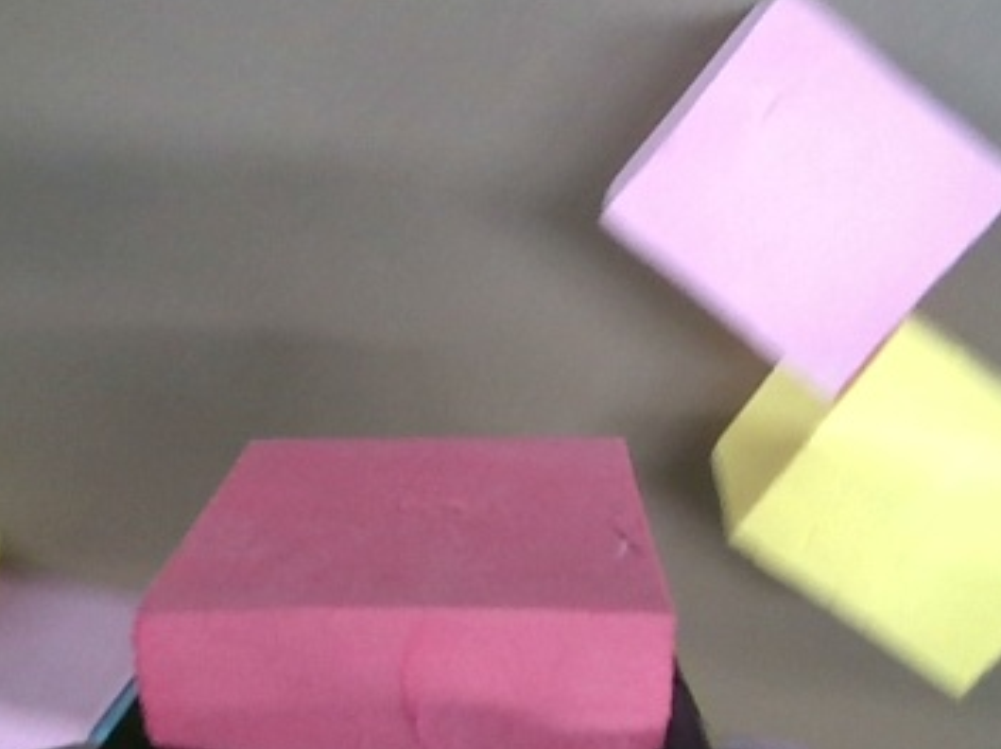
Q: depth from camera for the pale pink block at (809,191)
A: 22 cm or so.
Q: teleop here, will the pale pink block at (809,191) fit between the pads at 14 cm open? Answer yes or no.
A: yes
